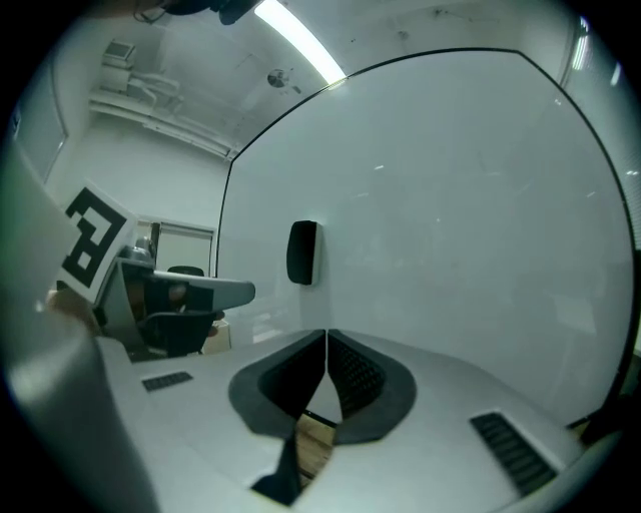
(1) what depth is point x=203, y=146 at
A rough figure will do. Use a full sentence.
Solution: From the lens, point x=203, y=146 is about 57 in away.
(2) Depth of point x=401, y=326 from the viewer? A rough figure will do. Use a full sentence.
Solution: The camera sees point x=401, y=326 at a depth of 7 in.
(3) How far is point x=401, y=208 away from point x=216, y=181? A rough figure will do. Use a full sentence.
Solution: The distance separating point x=401, y=208 and point x=216, y=181 is roughly 103 in.
